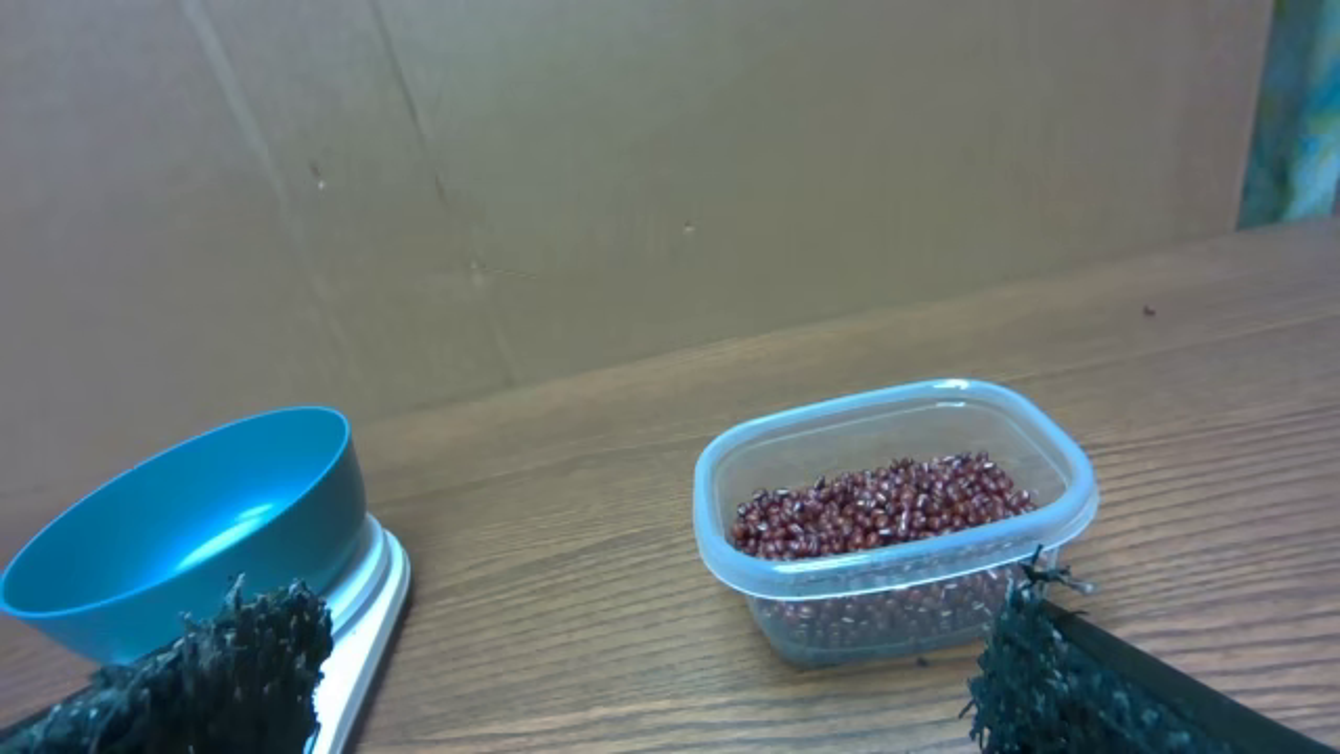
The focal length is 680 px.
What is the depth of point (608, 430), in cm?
53.2
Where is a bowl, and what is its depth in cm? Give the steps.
Location: (905, 597)
Edges: (704, 559), (1092, 482)
Span in pixels = √((1092 - 704)² + (559 - 482)²) = 396 px
Actual span ≈ 15.0 cm
Distance from the camera = focal length · actual span / span in pixels = 680 · 15.0 / 396 = 25.8 cm
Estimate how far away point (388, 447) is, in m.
0.60
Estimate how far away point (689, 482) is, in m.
0.44
